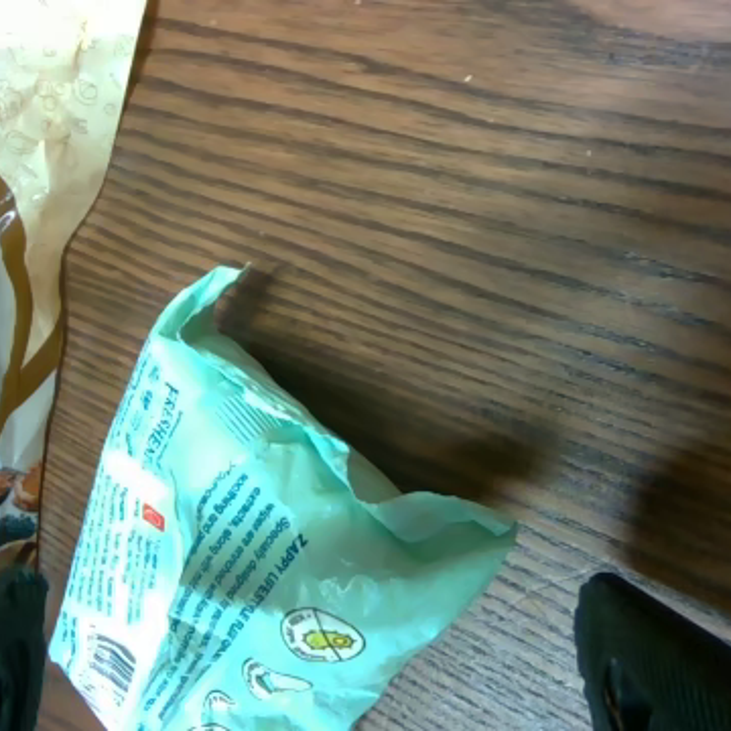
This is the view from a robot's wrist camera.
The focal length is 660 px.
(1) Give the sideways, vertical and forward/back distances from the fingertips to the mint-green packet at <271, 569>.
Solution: Move the gripper 0.8 cm to the left, 0.6 cm up and 0.1 cm forward.
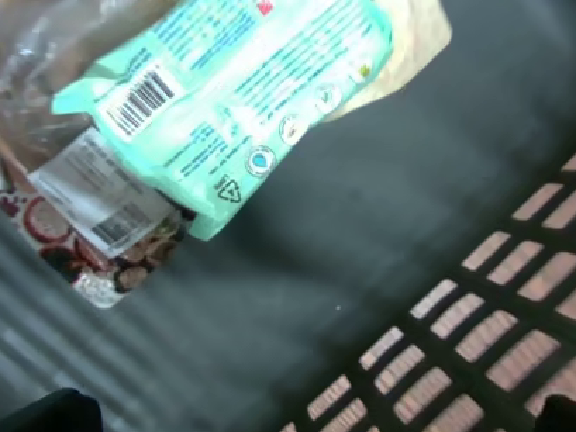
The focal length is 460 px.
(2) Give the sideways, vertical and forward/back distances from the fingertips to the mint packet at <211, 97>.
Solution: Move the gripper 3.7 cm to the left, 4.9 cm up and 11.2 cm forward.
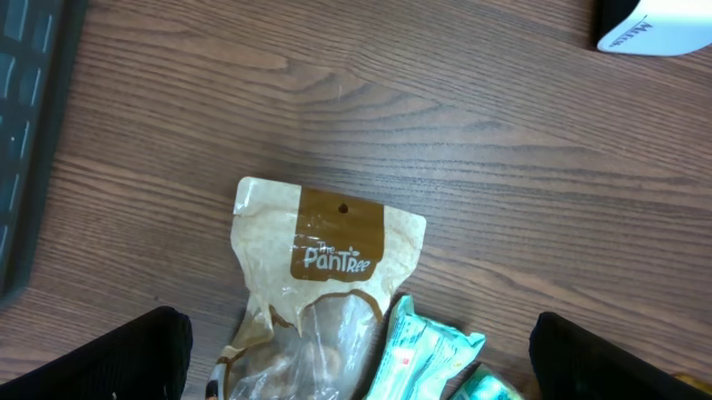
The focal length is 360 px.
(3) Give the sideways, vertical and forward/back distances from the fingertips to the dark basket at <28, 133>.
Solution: Move the gripper 22.9 cm to the left, 0.5 cm up and 17.3 cm forward.
